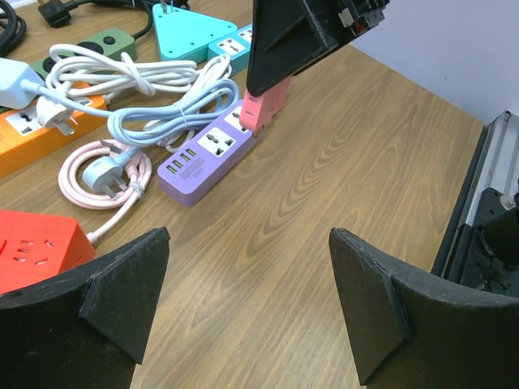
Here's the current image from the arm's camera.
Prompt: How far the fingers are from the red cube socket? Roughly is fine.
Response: 166 mm

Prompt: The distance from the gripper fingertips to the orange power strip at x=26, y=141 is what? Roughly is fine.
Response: 309 mm

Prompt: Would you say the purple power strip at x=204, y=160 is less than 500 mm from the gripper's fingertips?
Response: yes

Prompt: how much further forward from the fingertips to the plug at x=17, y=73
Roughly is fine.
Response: 216 mm

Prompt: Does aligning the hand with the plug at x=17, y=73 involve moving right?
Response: no

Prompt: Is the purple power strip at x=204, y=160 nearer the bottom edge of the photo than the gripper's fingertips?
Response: no

